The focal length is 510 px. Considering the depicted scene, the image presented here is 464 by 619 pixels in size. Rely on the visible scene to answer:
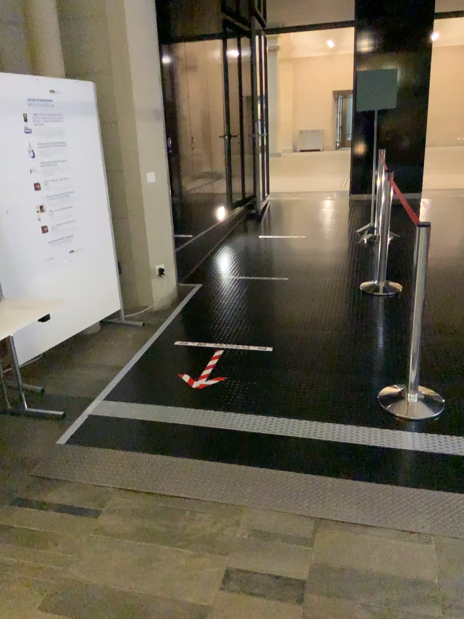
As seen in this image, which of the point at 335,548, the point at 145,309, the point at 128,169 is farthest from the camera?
the point at 145,309

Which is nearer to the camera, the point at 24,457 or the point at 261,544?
the point at 261,544

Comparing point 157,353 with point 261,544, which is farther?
point 157,353

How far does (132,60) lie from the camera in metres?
4.12

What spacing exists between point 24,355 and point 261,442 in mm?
1707

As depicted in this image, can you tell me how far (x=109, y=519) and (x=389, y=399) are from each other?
1628 millimetres

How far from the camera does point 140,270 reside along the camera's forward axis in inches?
184

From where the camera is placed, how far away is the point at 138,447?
104 inches

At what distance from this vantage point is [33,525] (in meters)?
2.17

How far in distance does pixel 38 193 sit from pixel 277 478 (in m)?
2.37

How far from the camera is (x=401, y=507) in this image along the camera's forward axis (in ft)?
7.05

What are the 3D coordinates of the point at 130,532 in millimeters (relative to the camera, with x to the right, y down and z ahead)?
(-411, 937, 2104)

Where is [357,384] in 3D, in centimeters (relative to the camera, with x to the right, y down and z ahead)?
(76, 49, 308)

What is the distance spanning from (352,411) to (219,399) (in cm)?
76

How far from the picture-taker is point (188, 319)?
4262 millimetres

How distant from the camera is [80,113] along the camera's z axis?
12.3 ft

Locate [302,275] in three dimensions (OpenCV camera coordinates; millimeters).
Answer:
(686, -261, 4961)

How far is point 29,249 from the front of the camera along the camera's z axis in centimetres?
336

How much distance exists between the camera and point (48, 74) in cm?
367

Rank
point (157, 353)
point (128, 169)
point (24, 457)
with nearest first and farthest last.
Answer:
1. point (24, 457)
2. point (157, 353)
3. point (128, 169)

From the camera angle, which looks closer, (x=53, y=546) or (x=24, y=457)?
(x=53, y=546)

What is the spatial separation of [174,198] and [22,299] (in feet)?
6.86

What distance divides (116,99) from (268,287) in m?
2.07
